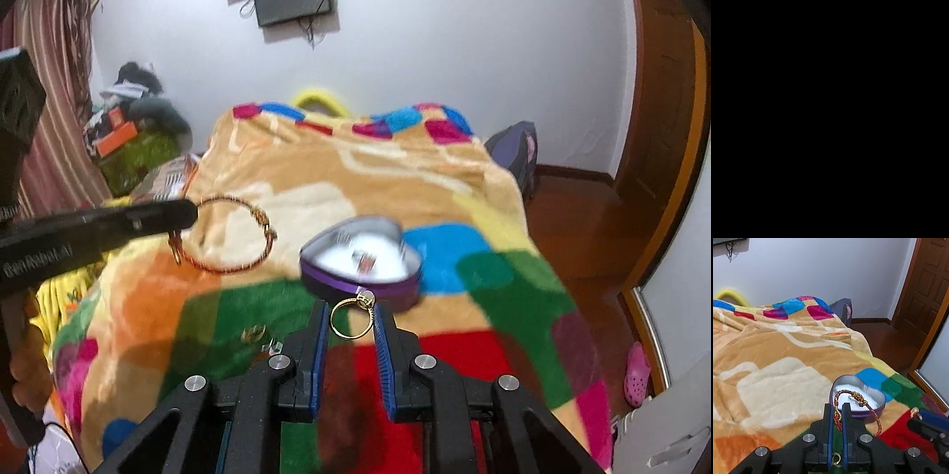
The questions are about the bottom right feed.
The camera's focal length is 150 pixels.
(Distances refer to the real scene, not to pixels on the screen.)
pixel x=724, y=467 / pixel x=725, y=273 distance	55 in
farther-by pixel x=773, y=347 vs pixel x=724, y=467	9 in
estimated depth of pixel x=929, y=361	43 in
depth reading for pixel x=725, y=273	37 in
